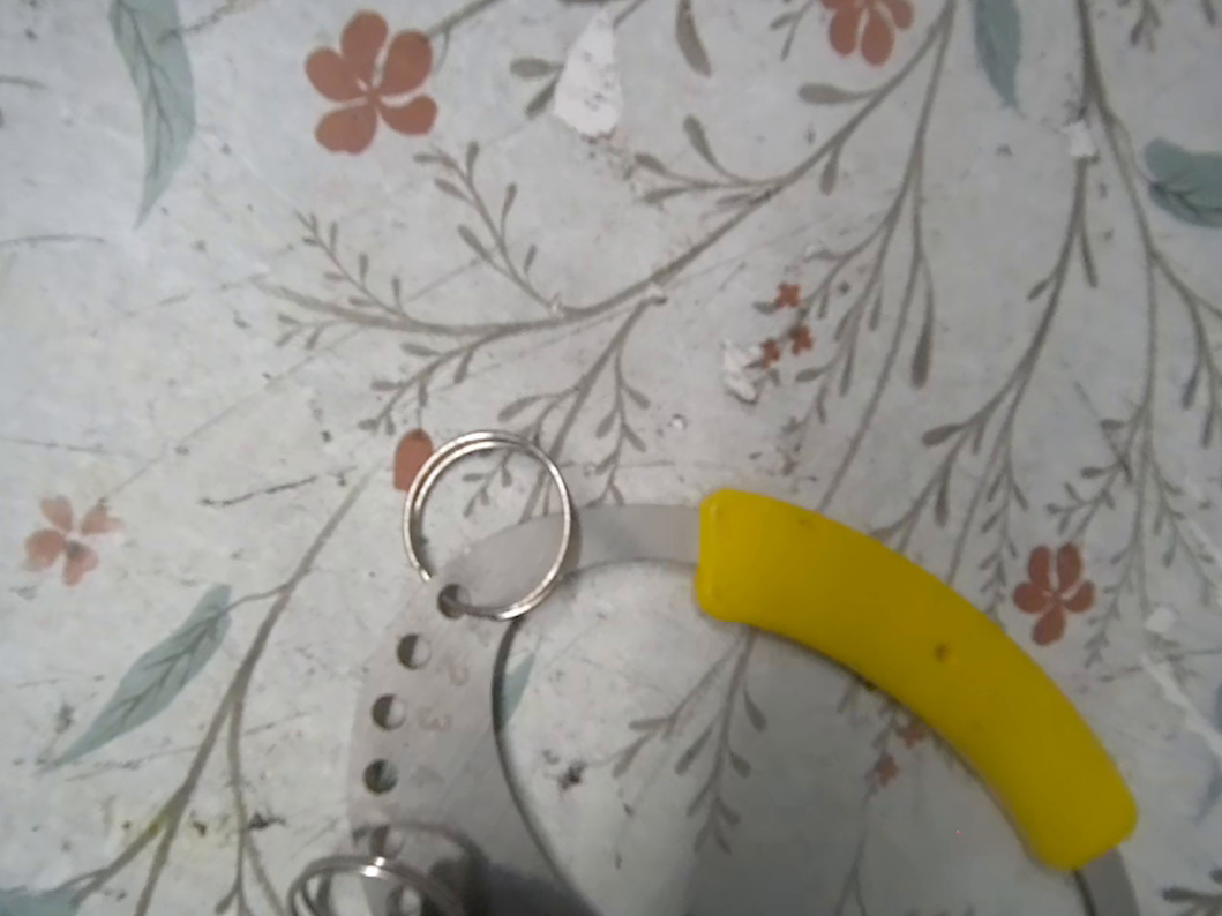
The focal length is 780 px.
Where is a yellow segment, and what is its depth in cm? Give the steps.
Location: (795, 575)
Edge pixels: (702, 507), (1133, 827)
Size in the image = √((1133 − 702)² + (827 − 507)²) = 537 px
Actual size ≈ 8.1 cm
Distance = focal length × actual size ÷ size in the image = 780 × 8.1 ÷ 537 = 11.8 cm
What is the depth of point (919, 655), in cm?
11.2
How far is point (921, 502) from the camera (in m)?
0.118
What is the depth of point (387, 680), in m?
0.106
